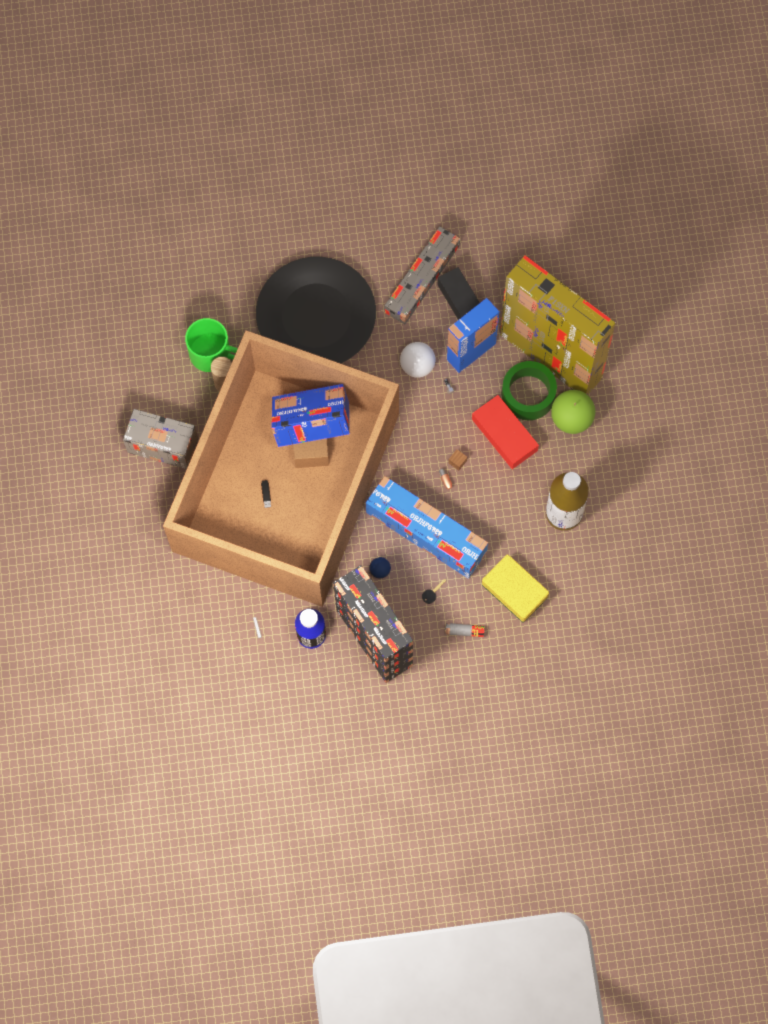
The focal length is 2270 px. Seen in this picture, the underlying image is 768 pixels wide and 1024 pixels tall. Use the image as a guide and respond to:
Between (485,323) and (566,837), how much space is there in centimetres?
94.6

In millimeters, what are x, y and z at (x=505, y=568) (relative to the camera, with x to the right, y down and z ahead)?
(223, 104, 4180)

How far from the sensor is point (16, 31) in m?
4.545

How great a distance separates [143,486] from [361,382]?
463 millimetres

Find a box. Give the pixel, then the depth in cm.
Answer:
(555,326), 410.7 cm

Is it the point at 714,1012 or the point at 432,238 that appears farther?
the point at 432,238

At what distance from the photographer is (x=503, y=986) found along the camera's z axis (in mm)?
3546

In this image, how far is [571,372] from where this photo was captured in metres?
4.244

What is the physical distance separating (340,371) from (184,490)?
360 mm

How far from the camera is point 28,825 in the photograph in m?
4.086

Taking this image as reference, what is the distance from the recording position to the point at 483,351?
170.28 inches

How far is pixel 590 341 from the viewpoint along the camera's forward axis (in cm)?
404.7

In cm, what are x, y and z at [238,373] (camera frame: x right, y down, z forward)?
(-26.7, -25.5, 418.0)

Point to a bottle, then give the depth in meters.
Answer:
(310, 628), 4.074 meters

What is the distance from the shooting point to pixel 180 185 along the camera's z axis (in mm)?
4446

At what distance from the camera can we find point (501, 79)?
4506 mm

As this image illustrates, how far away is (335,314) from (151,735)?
0.881 meters

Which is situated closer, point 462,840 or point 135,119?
point 462,840
